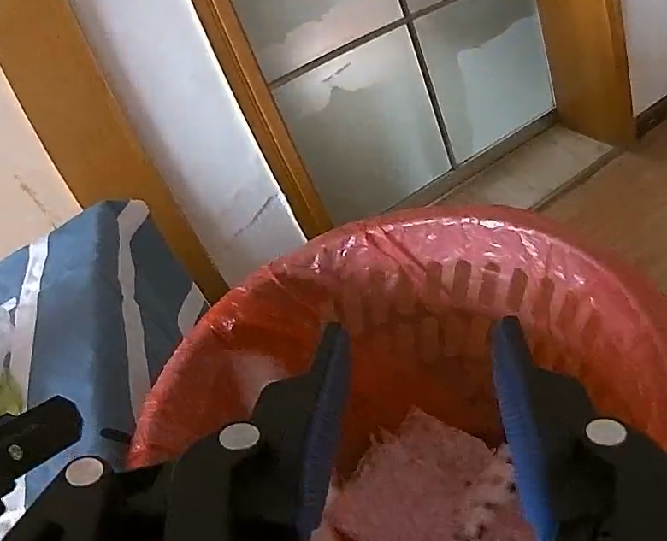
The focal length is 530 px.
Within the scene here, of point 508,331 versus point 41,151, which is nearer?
point 508,331

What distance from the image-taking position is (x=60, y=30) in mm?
736

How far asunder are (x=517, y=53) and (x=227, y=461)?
164.1 cm

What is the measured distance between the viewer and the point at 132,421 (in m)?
0.30

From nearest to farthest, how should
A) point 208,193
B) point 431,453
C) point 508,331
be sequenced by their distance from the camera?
point 508,331 < point 431,453 < point 208,193

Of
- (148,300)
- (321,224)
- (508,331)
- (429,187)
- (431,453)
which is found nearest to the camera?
(508,331)

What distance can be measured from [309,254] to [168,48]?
0.70 meters

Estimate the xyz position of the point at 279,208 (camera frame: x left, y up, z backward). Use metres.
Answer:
(0.113, 0.127, -1.082)

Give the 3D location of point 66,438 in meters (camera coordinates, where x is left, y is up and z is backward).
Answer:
(0.101, -0.064, -0.173)

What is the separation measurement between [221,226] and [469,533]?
33.64 inches

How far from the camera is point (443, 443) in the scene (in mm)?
360

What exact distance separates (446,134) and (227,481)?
154.0 cm

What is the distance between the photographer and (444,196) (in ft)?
5.15

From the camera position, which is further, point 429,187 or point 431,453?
point 429,187

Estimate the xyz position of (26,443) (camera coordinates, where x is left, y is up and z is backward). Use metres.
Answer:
(0.106, -0.061, -0.152)

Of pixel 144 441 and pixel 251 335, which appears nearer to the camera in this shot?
pixel 144 441

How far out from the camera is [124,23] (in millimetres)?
793

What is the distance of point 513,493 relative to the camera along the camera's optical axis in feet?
1.00

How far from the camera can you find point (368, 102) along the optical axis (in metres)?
1.36

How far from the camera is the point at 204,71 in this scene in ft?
2.92

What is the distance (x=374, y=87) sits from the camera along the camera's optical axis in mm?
1344

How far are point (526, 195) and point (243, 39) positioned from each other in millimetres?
945

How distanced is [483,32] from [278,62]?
621 millimetres
